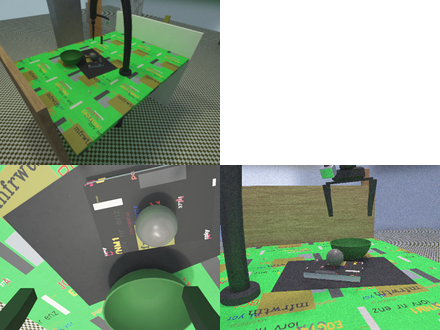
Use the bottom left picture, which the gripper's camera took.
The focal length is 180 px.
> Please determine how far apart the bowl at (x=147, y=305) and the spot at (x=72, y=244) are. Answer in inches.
Best guess: 8 inches.
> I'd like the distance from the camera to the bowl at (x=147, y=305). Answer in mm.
I'd say 381 millimeters.
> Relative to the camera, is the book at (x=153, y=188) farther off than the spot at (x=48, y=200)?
no
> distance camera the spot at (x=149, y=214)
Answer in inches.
9 inches from the camera.
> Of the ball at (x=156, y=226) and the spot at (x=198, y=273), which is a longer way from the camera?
My answer is the spot at (x=198, y=273).
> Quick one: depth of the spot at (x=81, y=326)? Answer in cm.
The spot at (x=81, y=326) sits about 45 centimeters away.
